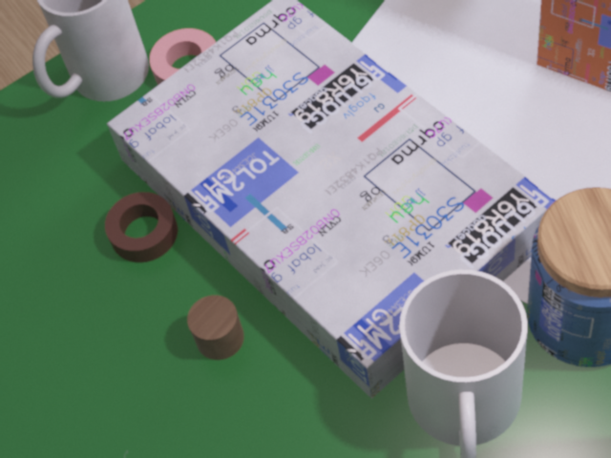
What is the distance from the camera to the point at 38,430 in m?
0.915

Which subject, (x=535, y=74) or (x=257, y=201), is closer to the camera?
(x=257, y=201)

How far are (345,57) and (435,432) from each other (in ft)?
1.051

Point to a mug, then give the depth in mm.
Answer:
(92,49), 1018 mm

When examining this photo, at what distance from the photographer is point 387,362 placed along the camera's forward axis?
87.2 centimetres

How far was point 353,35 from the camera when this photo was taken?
108.4 centimetres

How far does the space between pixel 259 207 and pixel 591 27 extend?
0.299 meters

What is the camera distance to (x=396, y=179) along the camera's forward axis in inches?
36.72

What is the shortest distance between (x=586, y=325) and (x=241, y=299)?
0.887 feet

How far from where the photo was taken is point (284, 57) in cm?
101.0

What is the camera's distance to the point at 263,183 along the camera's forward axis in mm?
945

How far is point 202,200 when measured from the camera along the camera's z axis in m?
0.943

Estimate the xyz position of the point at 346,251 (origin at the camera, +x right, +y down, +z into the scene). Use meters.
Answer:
(0.030, 0.017, 0.904)

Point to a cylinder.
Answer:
(216, 327)

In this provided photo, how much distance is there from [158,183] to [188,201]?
0.174 feet

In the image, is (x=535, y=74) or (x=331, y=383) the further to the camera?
(x=535, y=74)

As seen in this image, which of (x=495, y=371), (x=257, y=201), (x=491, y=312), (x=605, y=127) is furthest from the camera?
(x=605, y=127)

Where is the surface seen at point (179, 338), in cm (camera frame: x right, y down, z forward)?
(-9.7, 8.4, 94.3)

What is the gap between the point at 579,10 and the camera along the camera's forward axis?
3.151 ft
